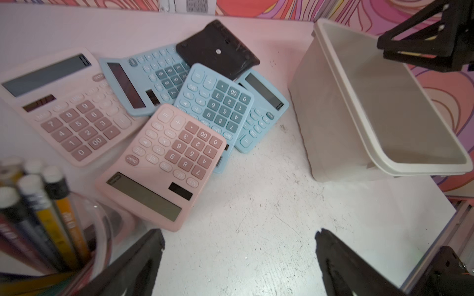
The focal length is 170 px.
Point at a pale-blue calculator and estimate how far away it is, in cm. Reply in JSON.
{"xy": [269, 107], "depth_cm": 34.6}
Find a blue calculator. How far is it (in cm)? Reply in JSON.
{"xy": [213, 99], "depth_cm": 28.1}
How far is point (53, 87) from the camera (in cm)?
23.4
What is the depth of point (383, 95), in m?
0.370
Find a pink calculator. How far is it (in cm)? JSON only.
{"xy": [155, 181], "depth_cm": 22.5}
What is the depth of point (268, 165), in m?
0.320
